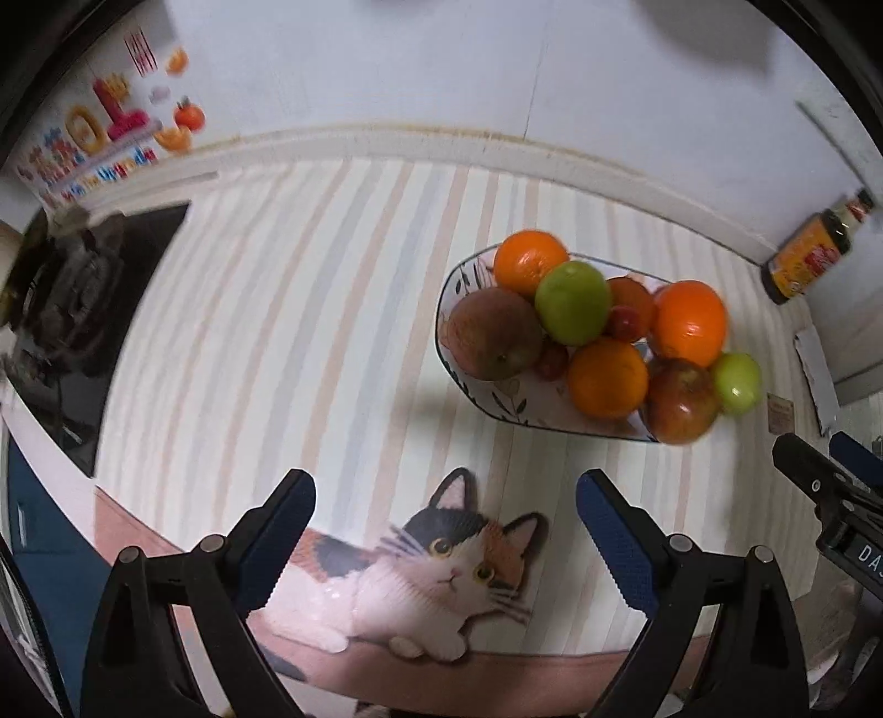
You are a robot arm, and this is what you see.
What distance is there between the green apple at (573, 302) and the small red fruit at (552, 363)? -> 5.4 centimetres
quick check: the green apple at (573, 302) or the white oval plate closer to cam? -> the green apple
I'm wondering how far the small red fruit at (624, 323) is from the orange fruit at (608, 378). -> 4.1 centimetres
